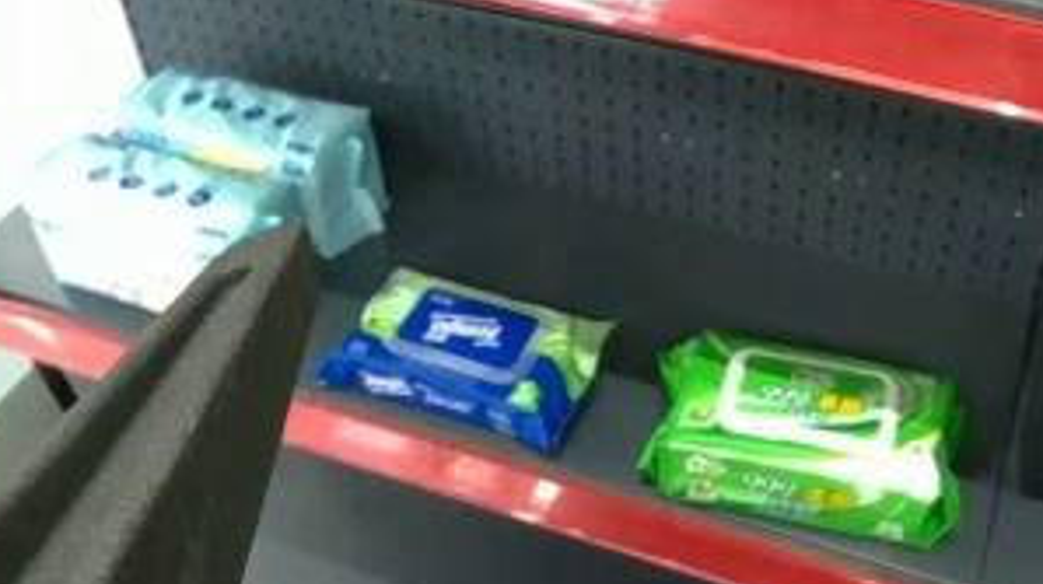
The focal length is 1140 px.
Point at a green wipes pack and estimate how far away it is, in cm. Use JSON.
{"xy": [806, 435], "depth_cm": 69.4}
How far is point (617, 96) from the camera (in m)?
0.85
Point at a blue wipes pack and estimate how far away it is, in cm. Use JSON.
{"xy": [463, 344], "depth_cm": 76.6}
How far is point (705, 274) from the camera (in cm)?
87.6
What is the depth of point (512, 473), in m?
0.74
